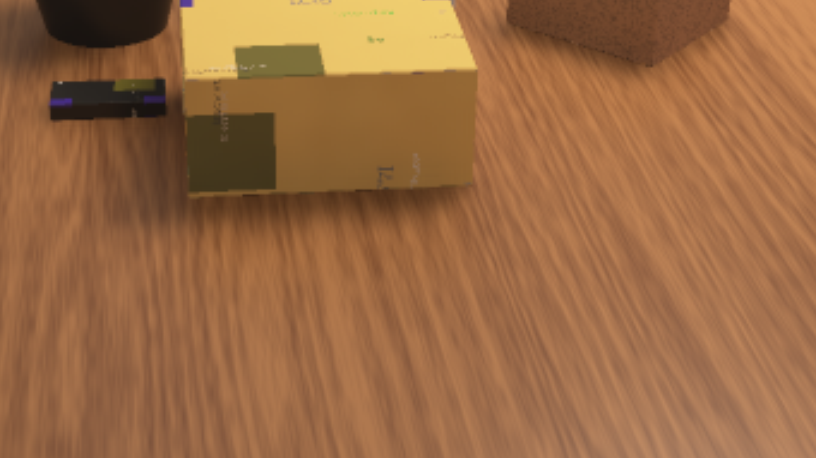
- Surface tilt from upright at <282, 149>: 0°
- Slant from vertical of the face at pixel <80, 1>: 11°
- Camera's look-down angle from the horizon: 30°
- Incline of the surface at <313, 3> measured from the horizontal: 0°
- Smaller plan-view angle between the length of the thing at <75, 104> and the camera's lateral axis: 7°
